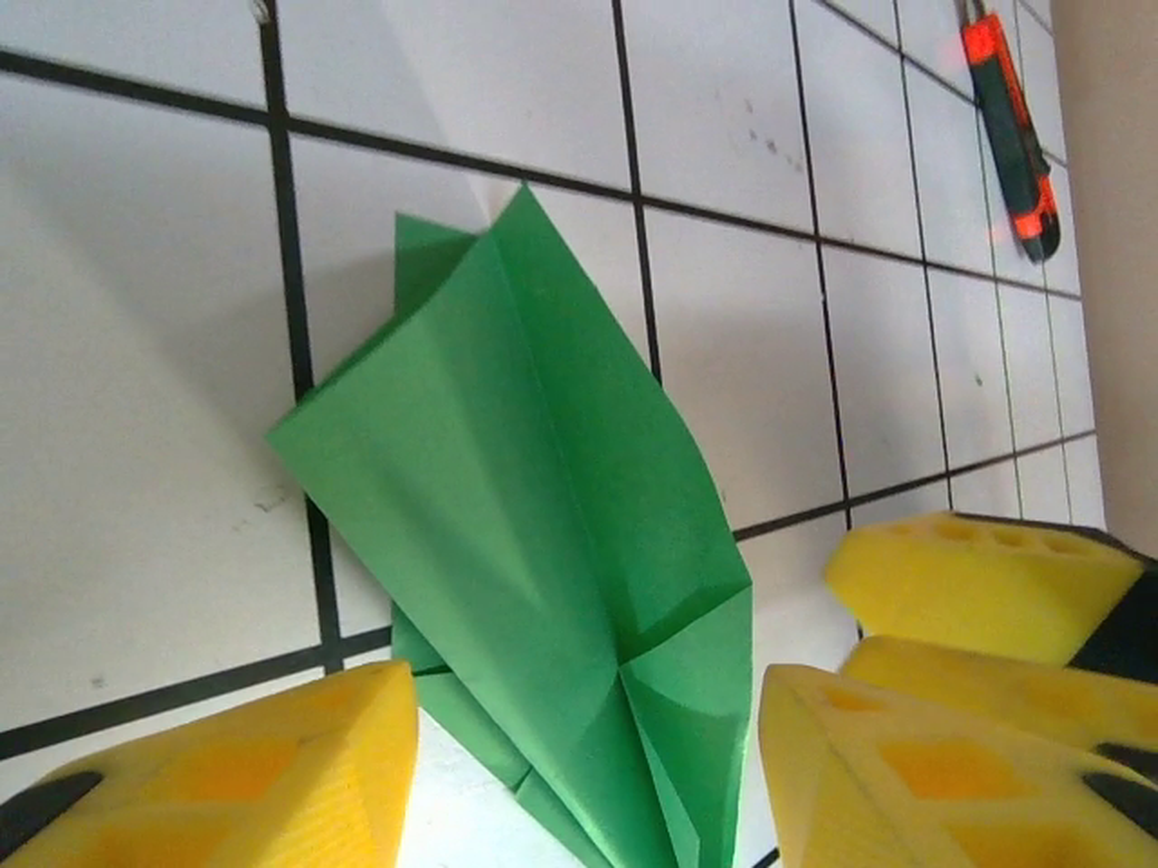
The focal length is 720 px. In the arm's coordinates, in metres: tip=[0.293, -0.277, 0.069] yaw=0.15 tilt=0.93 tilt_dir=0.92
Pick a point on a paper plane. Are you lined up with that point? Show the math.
Paper plane: pixel (543, 543)
Where the gripper would land, going straight down: (363, 644)
Error right in the picture ≈ 0.036 m
Error up in the picture ≈ 0.019 m
Picture right, in the arm's axes = (cos(yaw), sin(yaw)) = (cos(0.15), sin(0.15)) = (0.989, 0.149)
Picture up, in the arm's axes = (-sin(yaw), cos(yaw)) = (-0.149, 0.989)
Move = error right × picture right + error up × picture up = 0.036 × (0.989, 0.149) + 0.019 × (-0.149, 0.989) = (0.033, 0.024) m
Goal = tip + move = (0.293, -0.277) + (0.033, 0.024) = (0.326, -0.253) m
Distance to move = √(0.033² + 0.024²) = 0.041 m
Lined up (within 0.02 m)? 0.041 ≥ 0.02, so no
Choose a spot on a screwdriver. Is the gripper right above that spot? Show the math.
Screwdriver: pixel (1008, 127)
Where the gripper would land, going straight down: (363, 644)
Error right in the picture ≈ 0.371 m
Error up in the picture ≈ 0.250 m
Picture right, in the arm's axes = (cos(yaw), sin(yaw)) = (cos(0.15), sin(0.15)) = (0.989, 0.149)
Picture up, in the arm's axes = (-sin(yaw), cos(yaw)) = (-0.149, 0.989)
Move = error right × picture right + error up × picture up = 0.371 × (0.989, 0.149) + 0.250 × (-0.149, 0.989) = (0.330, 0.303) m
Goal = tip + move = (0.293, -0.277) + (0.330, 0.303) = (0.623, 0.026) m
Distance to move = √(0.330² + 0.303²) = 0.448 m
Lined up (within 0.02 m)? 0.448 ≥ 0.02, so no
